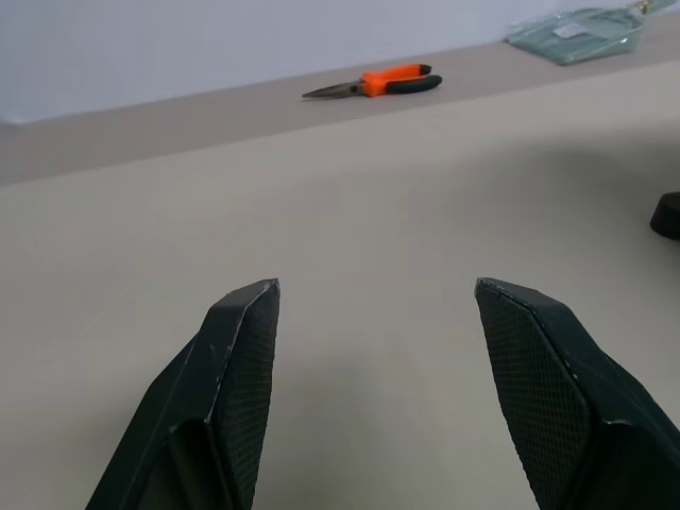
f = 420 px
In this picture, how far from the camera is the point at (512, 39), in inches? 22.6 in
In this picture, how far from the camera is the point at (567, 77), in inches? 18.0 in
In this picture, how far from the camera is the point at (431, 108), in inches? 16.9 in
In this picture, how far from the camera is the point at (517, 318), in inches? 3.1 in
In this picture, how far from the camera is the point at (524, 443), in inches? 3.1 in
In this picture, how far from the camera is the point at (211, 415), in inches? 2.3 in
